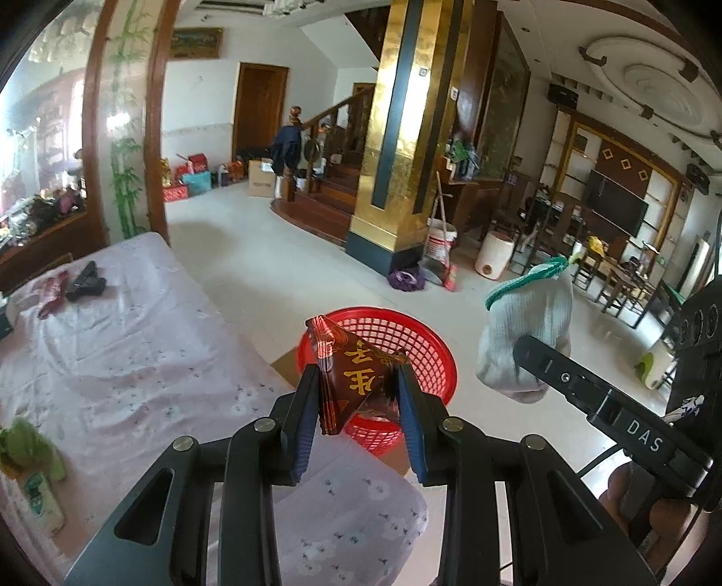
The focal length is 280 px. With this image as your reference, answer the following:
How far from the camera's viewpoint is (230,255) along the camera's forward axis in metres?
2.069

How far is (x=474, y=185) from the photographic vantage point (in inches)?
98.98

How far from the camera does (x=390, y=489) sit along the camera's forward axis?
8.83 inches

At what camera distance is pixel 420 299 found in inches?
76.47

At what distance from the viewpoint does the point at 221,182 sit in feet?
11.792

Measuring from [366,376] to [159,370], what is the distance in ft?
1.109

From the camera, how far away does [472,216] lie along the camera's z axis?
304.6 cm

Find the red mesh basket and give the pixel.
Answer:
(424, 355)

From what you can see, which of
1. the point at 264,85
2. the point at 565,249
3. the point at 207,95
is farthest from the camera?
the point at 264,85

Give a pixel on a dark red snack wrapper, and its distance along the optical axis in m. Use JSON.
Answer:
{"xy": [349, 383], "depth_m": 0.101}

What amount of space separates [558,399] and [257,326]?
1.898 meters

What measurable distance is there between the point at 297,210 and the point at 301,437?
300.9cm

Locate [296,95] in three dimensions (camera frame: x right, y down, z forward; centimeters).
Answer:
(-116.9, -379.2, 403.1)

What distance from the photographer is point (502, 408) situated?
4.128 feet

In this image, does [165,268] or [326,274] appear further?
[326,274]

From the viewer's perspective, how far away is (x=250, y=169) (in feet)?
10.281

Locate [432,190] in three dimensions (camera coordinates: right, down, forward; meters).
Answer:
(0.567, -0.841, 1.982)

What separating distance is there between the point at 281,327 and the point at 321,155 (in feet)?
8.120

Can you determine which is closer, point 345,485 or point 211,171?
point 345,485
